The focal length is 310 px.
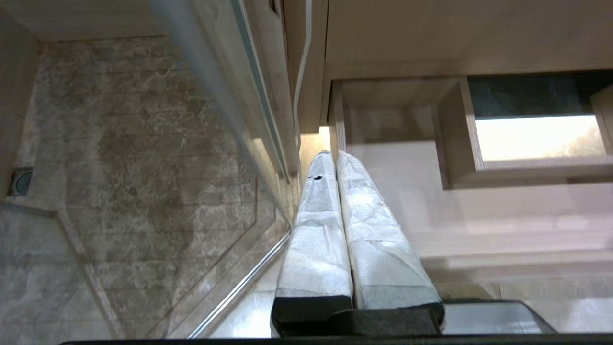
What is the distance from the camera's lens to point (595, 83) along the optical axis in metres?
0.470

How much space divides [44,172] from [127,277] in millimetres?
258

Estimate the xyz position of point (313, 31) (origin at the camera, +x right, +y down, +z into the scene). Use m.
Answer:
(0.007, -0.128, 0.276)

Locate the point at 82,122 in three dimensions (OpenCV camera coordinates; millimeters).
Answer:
(-435, -104, 606)

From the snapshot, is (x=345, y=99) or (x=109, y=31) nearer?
(x=345, y=99)

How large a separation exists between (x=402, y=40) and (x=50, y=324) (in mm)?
671

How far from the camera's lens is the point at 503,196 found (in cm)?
43.3

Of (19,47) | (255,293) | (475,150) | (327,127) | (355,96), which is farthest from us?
(19,47)

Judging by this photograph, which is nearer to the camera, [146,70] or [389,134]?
[389,134]

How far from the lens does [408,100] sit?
43.3cm

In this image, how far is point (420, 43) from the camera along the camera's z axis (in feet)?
0.979

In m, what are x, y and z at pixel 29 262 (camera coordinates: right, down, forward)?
(-0.474, 0.149, 0.535)

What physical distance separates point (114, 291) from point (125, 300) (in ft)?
0.082

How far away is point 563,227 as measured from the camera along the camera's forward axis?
1.396ft

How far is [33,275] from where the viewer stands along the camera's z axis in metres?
0.530

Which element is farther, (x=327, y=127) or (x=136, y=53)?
(x=136, y=53)

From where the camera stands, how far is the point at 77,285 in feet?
1.721

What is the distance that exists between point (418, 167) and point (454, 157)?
0.048 m

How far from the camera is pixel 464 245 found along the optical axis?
16.38 inches

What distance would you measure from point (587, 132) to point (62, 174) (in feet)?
2.876

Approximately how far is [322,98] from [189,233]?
33.7cm

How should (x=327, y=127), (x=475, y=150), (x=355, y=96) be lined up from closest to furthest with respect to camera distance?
(x=475, y=150) < (x=355, y=96) < (x=327, y=127)

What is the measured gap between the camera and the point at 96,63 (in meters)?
0.637
